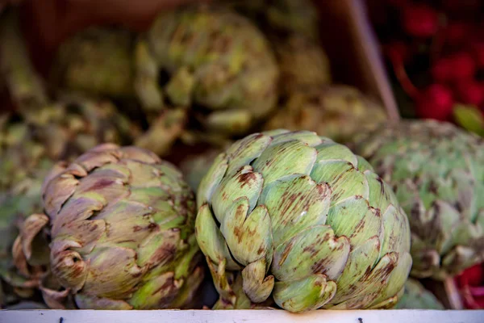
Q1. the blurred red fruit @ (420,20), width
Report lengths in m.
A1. Around 0.026 meters across.

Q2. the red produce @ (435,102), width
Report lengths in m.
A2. Around 0.027 meters across.

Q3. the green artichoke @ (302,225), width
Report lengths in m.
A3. Around 0.099 meters across.

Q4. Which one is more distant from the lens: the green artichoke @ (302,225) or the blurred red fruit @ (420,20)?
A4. The blurred red fruit sits farther back.

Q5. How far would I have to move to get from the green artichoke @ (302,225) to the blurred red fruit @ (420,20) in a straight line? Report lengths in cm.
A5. Best guess: 31.7 centimeters.

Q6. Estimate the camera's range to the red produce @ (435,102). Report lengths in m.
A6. Depth: 0.545 meters.

